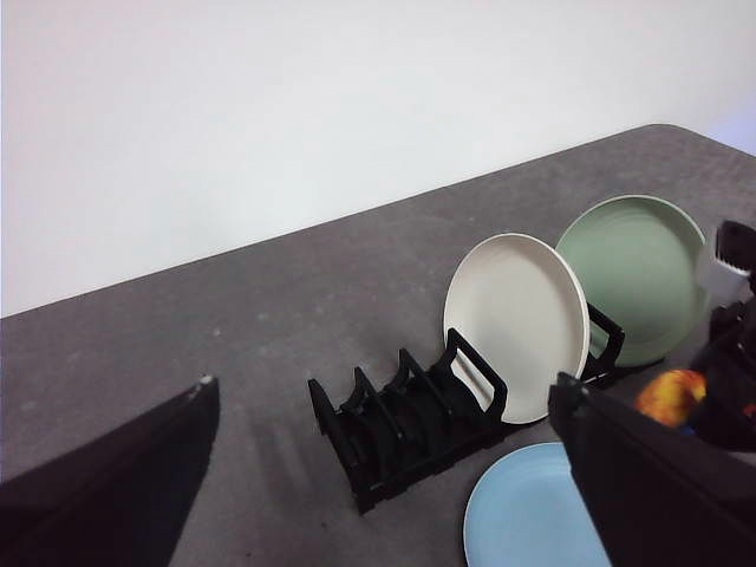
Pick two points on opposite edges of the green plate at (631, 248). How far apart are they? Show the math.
Physical size ≈ 18.1 cm
Edges: (608, 201), (681, 339)
Size in pixels = √((681 - 608)² + (339 - 201)²) = 156 px
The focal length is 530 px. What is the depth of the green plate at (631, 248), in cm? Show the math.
Depth = focal length × physical size / size in pixels = 530 × 18.1 / 156 = 61.5 cm
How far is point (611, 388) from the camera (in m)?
0.616
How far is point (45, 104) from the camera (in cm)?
68.3
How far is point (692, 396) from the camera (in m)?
0.414
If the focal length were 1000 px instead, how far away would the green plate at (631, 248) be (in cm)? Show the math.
Depth = focal length × physical size / size in pixels = 1000 × 18.1 / 156 = 116.0 cm
